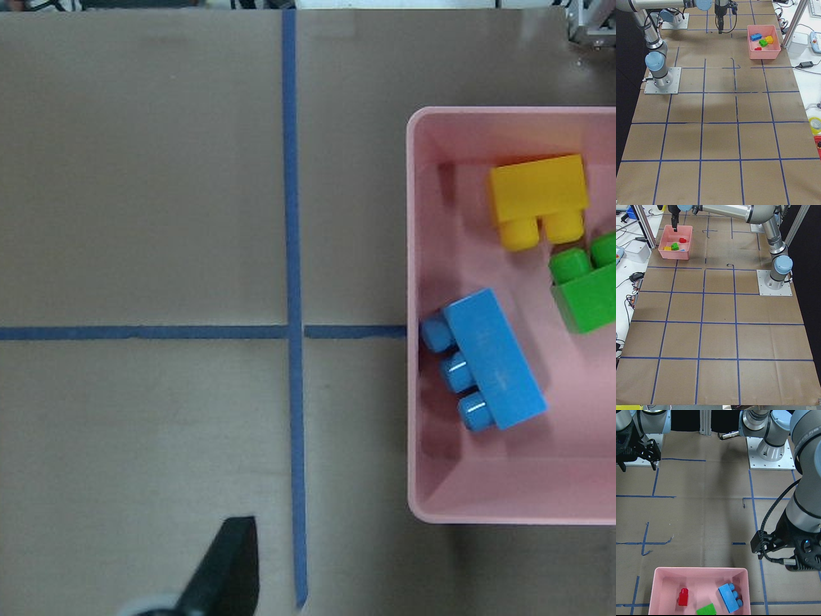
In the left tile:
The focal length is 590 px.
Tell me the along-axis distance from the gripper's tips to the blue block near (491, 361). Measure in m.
Roughly 0.251 meters.
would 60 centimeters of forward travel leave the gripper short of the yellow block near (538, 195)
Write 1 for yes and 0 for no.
0
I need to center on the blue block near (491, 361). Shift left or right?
Going by the photo, right.
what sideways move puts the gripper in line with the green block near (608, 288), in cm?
Roughly 13.0 centimeters to the right.
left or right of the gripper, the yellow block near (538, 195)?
I'd say right.
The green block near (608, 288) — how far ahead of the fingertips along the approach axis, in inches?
About 10.0 inches, forward only.
